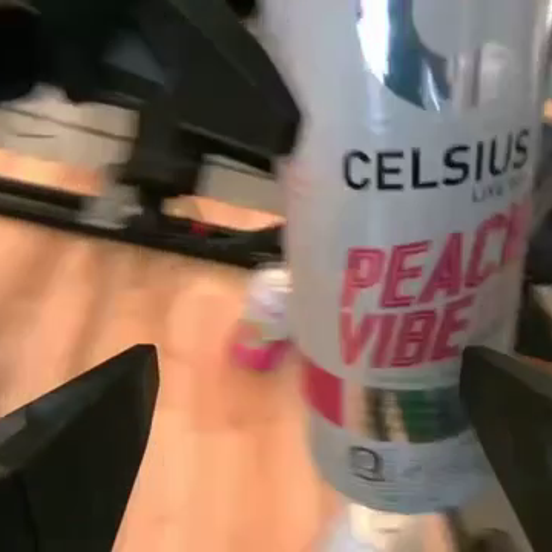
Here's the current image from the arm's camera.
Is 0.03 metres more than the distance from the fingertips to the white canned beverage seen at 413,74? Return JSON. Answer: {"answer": false}
